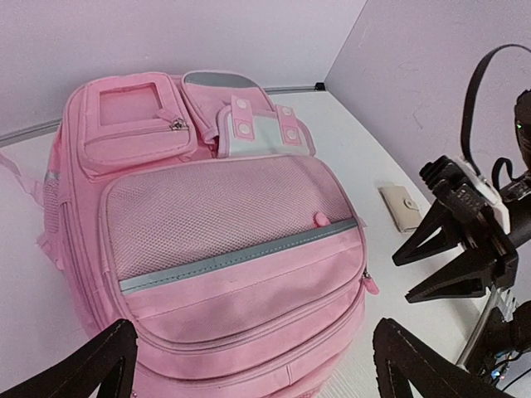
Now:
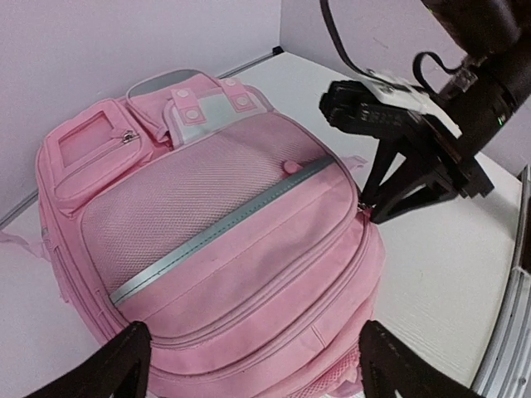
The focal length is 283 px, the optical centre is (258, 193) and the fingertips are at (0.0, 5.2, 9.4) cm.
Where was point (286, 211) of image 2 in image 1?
[307, 258]
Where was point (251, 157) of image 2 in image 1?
[290, 197]
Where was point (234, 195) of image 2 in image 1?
[268, 228]
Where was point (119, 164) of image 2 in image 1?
[162, 150]
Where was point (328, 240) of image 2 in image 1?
[333, 296]
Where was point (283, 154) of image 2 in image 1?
[317, 204]
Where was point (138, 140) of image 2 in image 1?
[186, 132]
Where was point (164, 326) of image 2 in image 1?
[167, 328]
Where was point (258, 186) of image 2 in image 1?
[290, 227]
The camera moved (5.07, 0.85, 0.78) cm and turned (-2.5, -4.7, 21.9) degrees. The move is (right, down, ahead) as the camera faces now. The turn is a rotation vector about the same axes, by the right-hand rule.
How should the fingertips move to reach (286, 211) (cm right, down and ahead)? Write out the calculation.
Same point in image 1: (307, 258)
Lens distortion: small
With the camera's turn undone = (307, 258) rotated by (2.5, 4.7, -21.9) degrees = (349, 219)
Disparity in x = 349 − 286 = 63 px
Pixels from centre = 349 − 258 = 91 px
Depth = (focal length × move right − pixels from centre × move ahead) / disparity = (283 × 5.07 − 91 × 0.78) / 63 = (1434.81 − 70.98) / 63 = 1363.83 / 63 = 21.6 cm
Right of the camera = (x − centre x) × depth / focal length = (286 − 258) × 21.6 / 283 = 2.1 cm
Down from the camera = (y − centre y) × depth / focal length = (211 − 193) × 21.6 / 283 = 1.4 cm
Offset = (right, down, depth) − fingertips = (2.1, 1.4, 21.6) − (0.0, 5.2, 9.4) = (2.1, -3.8, 12.2) cm
Between the fingers? no
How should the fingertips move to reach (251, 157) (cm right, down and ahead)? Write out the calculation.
Same point in image 1: (290, 197)
Lens distortion: small
With the camera's turn undone = (290, 197) rotated by (2.5, 4.7, -21.9) degrees = (310, 168)
Disparity in x = 310 − 251 = 59 px
Pixels from centre = 310 − 258 = 52 px
Depth = (focal length × move right − pixels from centre × move ahead) / disparity = (283 × 5.07 − 52 × 0.78) / 59 = (1434.81 − 40.56) / 59 = 1394.25 / 59 = 23.6 cm
Right of the camera = (x − centre x) × depth / focal length = (251 − 258) × 23.6 / 283 = -0.6 cm
Down from the camera = (y − centre y) × depth / focal length = (157 − 193) × 23.6 / 283 = -3.0 cm
Offset = (right, down, depth) − fingertips = (-0.6, -3.0, 23.6) − (0.0, 5.2, 9.4) = (-0.6, -8.2, 14.2) cm
Between the fingers? no
